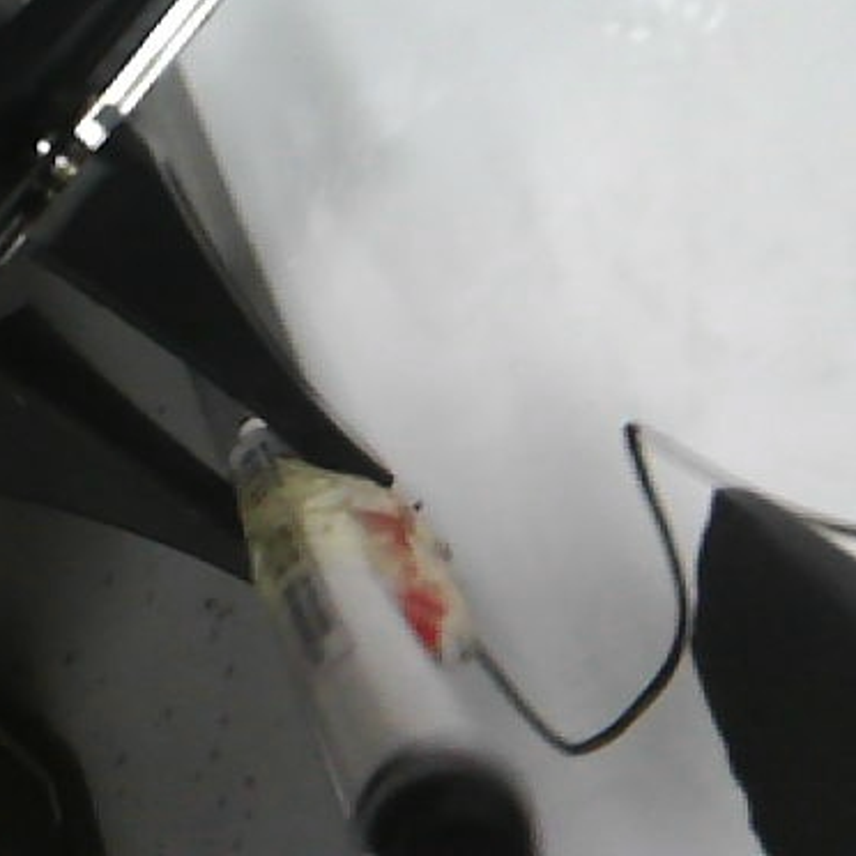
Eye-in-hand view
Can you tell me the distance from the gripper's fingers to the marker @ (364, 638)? 8 millimeters
